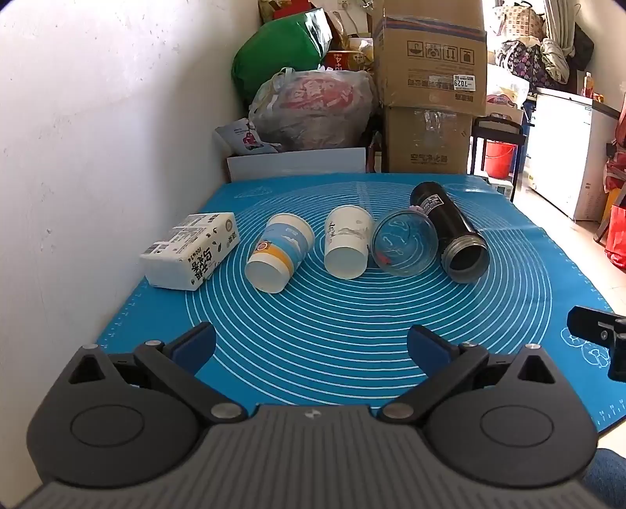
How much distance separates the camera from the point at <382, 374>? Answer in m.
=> 0.237m
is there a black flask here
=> yes
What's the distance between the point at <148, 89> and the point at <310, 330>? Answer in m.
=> 0.464m
